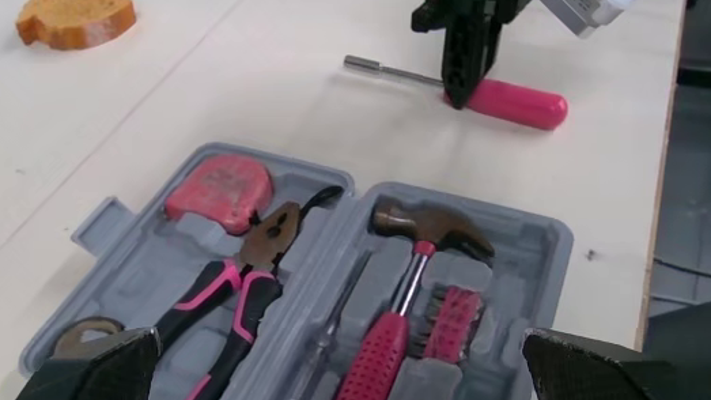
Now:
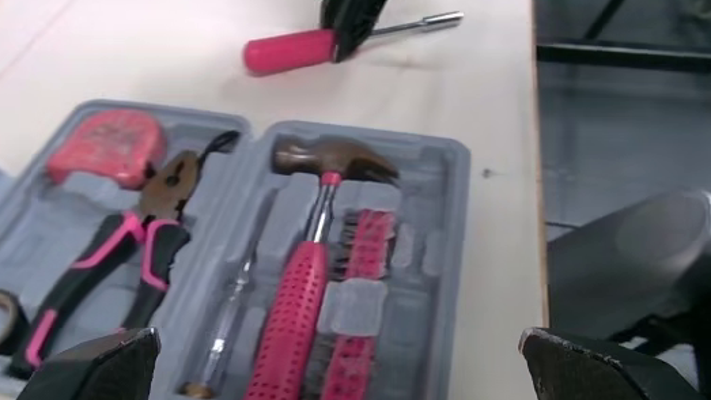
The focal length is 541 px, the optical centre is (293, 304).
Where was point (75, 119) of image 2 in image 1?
[195, 160]
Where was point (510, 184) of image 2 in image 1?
[615, 271]
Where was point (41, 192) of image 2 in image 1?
[157, 227]
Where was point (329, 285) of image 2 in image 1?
[405, 361]
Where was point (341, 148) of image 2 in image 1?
[440, 218]
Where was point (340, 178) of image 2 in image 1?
[434, 249]
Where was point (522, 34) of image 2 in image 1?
[662, 96]
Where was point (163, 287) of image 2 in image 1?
[250, 340]
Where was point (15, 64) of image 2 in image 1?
[151, 94]
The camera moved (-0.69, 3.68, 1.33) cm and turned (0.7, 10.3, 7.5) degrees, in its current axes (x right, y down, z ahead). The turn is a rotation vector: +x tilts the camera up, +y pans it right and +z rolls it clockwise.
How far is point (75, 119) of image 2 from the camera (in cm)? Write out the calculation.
Same point in image 1: (195, 160)
Lens distortion: small
Corrected for the turn = (195, 160) rotated by (-0.7, -10.3, -7.5) degrees = (72, 181)
Shift in y = 181 − 119 = 62 px
Pixels from centre = 181 − 304 = -123 px
Depth = (focal length × move down − pixels from centre × move ahead) / shift = (541 × 3.68 − (-123) × 1.33) / 62 = (1990.88 − (-163.59)) / 62 = 2154.47 / 62 = 34.7 cm
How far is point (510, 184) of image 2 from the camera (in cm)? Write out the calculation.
Same point in image 1: (615, 271)
Lens distortion: small
Corrected for the turn = (615, 271) rotated by (-0.7, -10.3, -7.5) degrees = (489, 248)
Shift in y = 248 − 184 = 64 px
Pixels from centre = 248 − 304 = -56 px
Depth = (focal length × move down − pixels from centre × move ahead) / shift = (541 × 3.68 − (-56) × 1.33) / 64 = (1990.88 − (-74.48)) / 64 = 2065.36 / 64 = 32.3 cm
